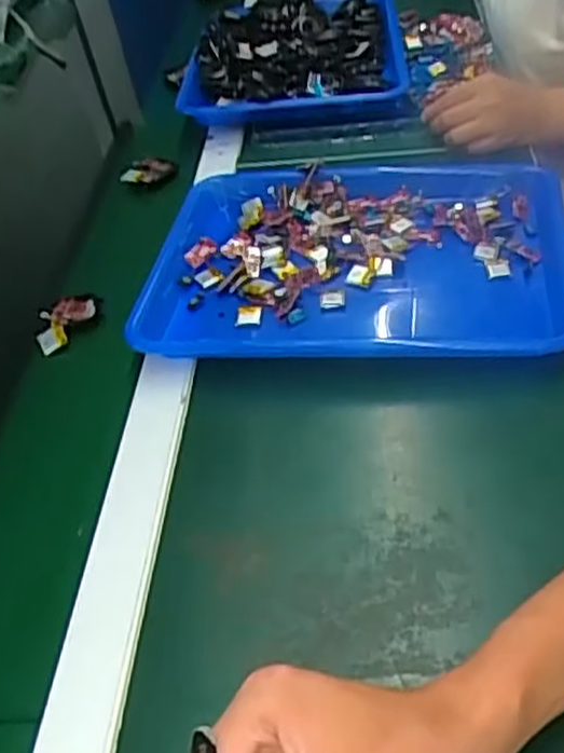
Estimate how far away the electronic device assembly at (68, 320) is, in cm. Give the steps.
Edges: (35, 339), (99, 303)
Actual size ≈ 6.0 cm
Size in pixels = sqrt((99 - 35)^2 + (339 - 303)^2) = 73 px
Focal length ≈ 770 px
Distance from the camera = focal length * actual size / size in pixels = 770 * 6.0 / 73 = 63.3 cm
